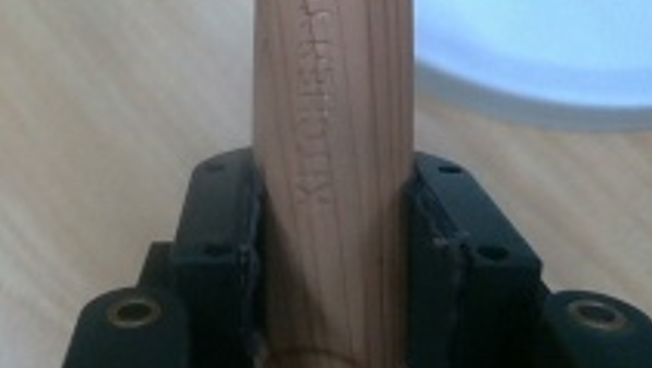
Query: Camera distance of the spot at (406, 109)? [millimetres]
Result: 96 millimetres.
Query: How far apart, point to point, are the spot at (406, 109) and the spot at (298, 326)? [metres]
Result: 0.034 metres.
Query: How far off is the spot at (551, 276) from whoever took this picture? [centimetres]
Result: 17.1 centimetres.
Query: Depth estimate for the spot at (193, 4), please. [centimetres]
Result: 18.9 centimetres.
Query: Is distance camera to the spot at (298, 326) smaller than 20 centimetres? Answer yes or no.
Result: Yes.
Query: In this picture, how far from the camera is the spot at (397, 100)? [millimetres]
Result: 95 millimetres.
